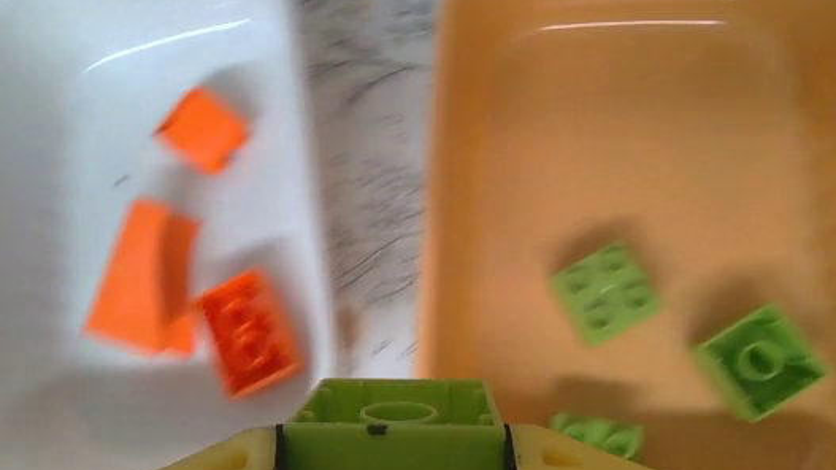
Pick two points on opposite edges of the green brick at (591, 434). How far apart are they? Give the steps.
Physical size ≈ 3.3 cm
Edges: (551, 427), (642, 444)
Size in pixels = √((642 - 551)² + (444 - 427)²) = 93 px
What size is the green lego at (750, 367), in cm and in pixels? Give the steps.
Physical size ≈ 3.5 cm
Edges: (721, 388), (802, 333)
Size in pixels = √((802 - 721)² + (388 - 333)²) = 98 px
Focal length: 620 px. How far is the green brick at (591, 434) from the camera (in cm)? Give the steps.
Depth = focal length × physical size / size in pixels = 620 × 3.3 / 93 = 22.0 cm
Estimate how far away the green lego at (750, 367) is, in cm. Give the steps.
Depth = focal length × physical size / size in pixels = 620 × 3.5 / 98 = 22.1 cm
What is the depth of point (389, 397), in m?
0.11
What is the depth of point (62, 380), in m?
0.29
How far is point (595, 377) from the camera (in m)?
0.25
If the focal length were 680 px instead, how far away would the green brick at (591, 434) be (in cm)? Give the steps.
Depth = focal length × physical size / size in pixels = 680 × 3.3 / 93 = 24.1 cm
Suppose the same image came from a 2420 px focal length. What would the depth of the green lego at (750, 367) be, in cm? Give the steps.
Depth = focal length × physical size / size in pixels = 2420 × 3.5 / 98 = 86.4 cm
